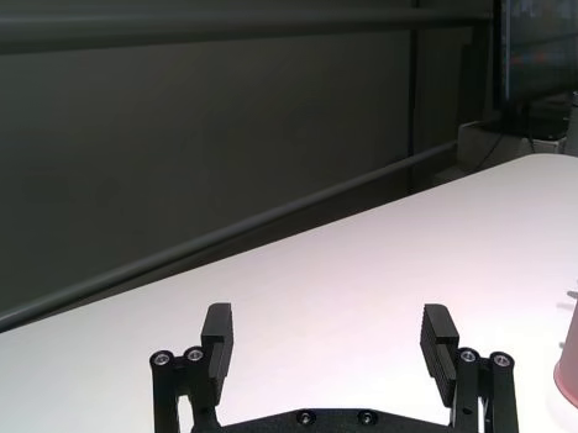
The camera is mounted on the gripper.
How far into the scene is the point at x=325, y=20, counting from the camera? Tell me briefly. Estimated at 0.835 m.
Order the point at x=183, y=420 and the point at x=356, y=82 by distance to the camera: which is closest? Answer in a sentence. That would be the point at x=183, y=420.
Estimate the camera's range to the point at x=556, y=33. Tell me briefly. Roughly 1.167 m.
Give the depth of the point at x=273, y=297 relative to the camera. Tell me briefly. Around 0.421 m.
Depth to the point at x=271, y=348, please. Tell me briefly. About 0.358 m.
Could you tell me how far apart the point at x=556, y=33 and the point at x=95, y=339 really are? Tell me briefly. roughly 1.268 m
